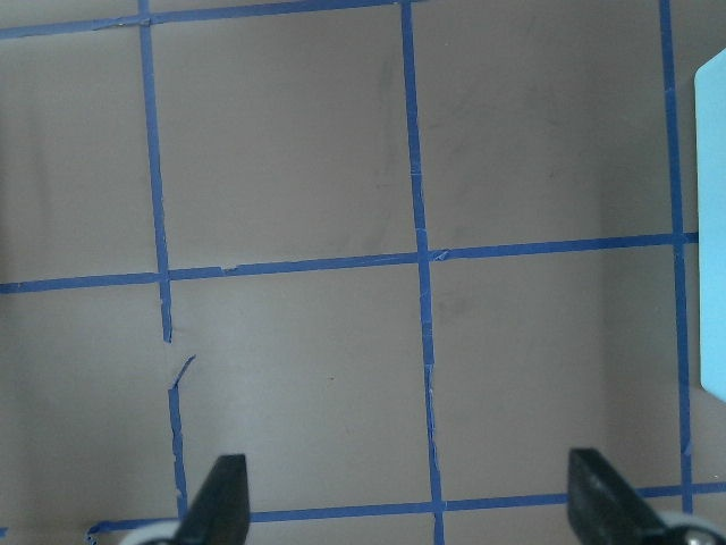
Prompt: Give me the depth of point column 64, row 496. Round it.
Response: ~51 centimetres.

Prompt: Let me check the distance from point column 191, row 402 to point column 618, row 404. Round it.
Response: ~41 centimetres.

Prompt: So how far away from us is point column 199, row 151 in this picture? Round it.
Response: ~49 centimetres.

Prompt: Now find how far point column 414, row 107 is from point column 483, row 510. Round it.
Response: ~39 centimetres.

